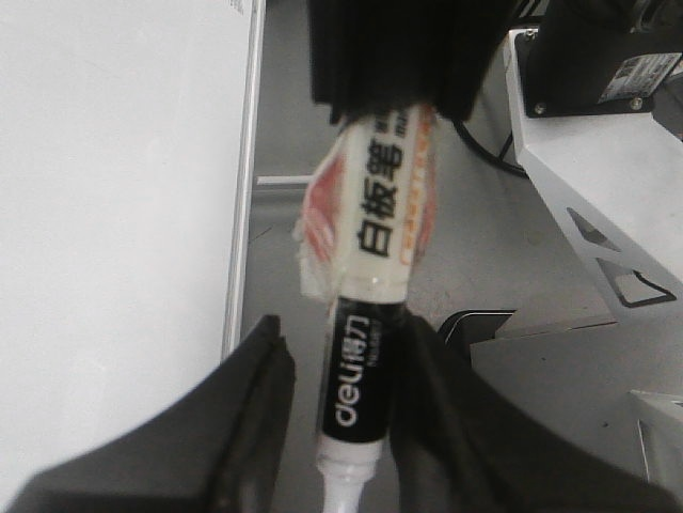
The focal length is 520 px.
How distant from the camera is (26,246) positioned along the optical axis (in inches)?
11.43

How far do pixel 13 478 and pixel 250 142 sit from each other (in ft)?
0.979

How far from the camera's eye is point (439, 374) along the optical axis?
0.086m

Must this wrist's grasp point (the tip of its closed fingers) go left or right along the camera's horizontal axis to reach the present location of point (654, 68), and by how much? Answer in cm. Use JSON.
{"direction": "right", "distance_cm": 18.3}

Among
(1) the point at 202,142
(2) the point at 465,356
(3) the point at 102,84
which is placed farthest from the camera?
(2) the point at 465,356

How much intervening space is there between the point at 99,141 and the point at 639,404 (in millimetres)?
524

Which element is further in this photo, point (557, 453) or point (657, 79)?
point (657, 79)

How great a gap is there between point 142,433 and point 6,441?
0.858 ft

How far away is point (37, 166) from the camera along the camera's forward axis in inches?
11.96

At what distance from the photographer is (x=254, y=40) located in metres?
0.511

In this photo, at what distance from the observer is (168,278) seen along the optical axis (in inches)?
14.52

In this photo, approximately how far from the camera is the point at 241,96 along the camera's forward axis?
47.7 centimetres

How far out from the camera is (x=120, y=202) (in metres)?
0.346

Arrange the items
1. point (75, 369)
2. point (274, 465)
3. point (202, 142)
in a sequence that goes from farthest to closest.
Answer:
point (202, 142), point (75, 369), point (274, 465)

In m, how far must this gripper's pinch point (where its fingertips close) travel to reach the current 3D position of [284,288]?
0.930

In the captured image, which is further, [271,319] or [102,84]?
[102,84]

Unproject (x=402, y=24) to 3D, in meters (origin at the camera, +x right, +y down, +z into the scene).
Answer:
(0.010, -0.036, 0.092)

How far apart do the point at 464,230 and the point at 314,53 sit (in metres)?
1.117

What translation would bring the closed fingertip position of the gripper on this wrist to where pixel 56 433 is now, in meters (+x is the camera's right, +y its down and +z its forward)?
(-0.155, 0.075, 0.173)

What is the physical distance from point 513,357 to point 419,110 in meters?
0.699

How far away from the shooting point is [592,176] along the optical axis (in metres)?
0.352

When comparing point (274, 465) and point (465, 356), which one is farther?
point (465, 356)

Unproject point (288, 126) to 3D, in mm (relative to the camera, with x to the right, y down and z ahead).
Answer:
(-117, -237, 1153)

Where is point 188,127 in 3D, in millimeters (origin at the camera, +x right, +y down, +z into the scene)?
(-120, -83, 412)

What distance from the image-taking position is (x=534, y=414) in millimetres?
662

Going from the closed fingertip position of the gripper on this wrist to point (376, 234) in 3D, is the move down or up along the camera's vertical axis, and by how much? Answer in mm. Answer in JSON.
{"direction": "up", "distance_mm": 33}

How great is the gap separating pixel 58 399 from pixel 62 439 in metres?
0.022
